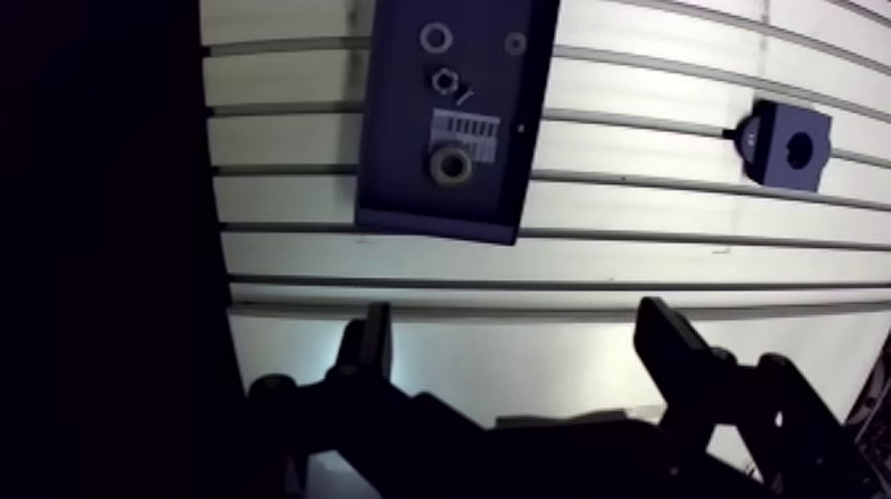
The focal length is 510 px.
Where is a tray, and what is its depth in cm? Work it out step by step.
Position in the image: (398, 147)
Edge pixels: (366, 105), (539, 123)
Apparent size = sqrt((539 - 366)^2 + (123 - 105)^2) = 174 px
True size: about 12.6 cm
Depth = focal length * true size / apparent size = 510 * 12.6 / 174 = 36.9 cm
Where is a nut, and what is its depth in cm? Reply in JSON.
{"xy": [446, 78], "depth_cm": 35.5}
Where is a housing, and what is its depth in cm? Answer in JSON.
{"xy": [793, 142], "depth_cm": 37.2}
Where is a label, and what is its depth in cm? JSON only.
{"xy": [468, 130], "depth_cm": 37.5}
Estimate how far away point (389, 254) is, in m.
0.426
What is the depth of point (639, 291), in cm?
44.4
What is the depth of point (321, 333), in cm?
44.6
